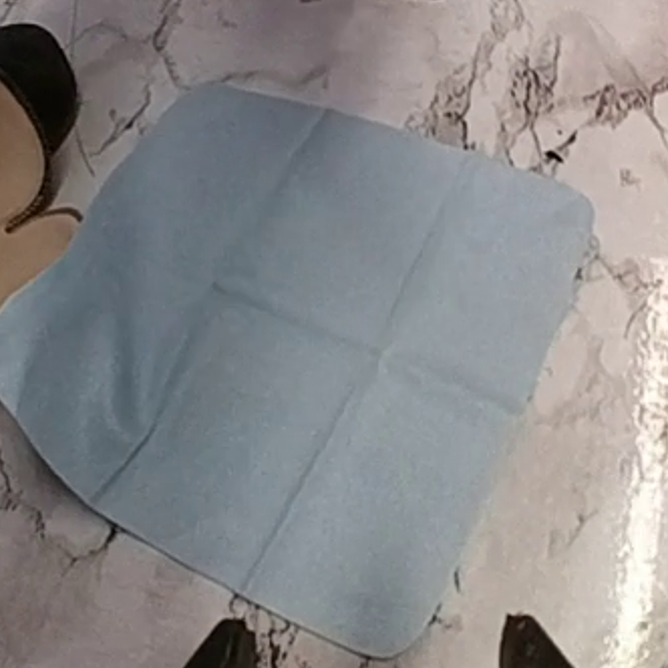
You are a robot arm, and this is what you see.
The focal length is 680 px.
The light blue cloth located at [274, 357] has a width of 11.4 cm.
